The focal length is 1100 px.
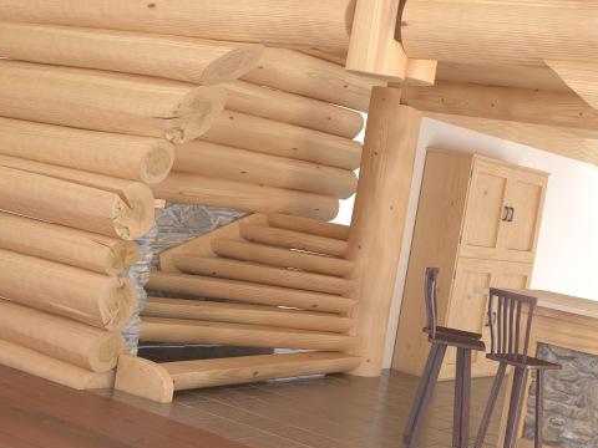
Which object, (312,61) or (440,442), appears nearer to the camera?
(440,442)

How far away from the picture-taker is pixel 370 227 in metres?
11.1

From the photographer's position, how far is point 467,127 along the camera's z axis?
12.3 metres

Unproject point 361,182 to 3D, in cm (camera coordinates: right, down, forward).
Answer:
(64, -42, 1118)

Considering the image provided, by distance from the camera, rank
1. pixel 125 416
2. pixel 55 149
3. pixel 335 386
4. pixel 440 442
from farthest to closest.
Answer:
pixel 335 386 > pixel 55 149 > pixel 440 442 > pixel 125 416

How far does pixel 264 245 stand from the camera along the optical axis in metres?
11.4

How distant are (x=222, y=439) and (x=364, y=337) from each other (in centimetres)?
366

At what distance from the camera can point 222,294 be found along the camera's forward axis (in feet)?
35.0

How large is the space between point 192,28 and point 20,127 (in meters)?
2.09

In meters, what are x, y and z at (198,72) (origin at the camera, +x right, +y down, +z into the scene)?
(-0.72, -1.10, 8.15)

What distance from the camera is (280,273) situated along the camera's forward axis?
433 inches

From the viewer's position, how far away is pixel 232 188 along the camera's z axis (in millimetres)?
11303

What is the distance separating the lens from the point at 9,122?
963 centimetres

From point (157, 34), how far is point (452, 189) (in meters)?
4.15

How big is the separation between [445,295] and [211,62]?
14.7ft

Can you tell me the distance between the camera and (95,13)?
885 centimetres

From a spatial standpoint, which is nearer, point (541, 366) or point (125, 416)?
point (541, 366)

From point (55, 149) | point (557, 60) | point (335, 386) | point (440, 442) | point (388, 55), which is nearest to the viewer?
point (557, 60)

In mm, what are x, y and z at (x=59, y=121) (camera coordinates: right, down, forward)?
(-1946, -841, 9261)

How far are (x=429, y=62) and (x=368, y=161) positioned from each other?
374 centimetres

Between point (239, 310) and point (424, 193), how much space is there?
2577 millimetres

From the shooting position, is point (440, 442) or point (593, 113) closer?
point (440, 442)

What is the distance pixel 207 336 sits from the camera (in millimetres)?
9716
